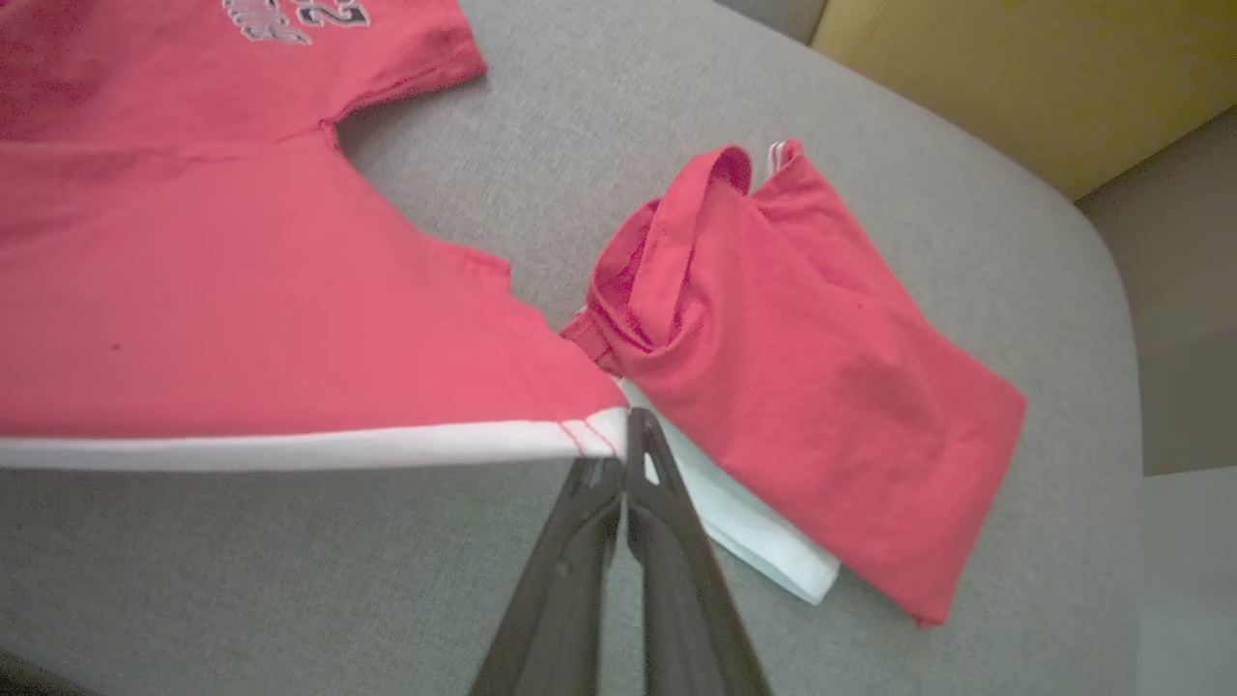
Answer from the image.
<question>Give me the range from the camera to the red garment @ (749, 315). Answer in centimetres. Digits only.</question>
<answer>19</answer>
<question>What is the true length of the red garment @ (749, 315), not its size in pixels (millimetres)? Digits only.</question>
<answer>209</answer>
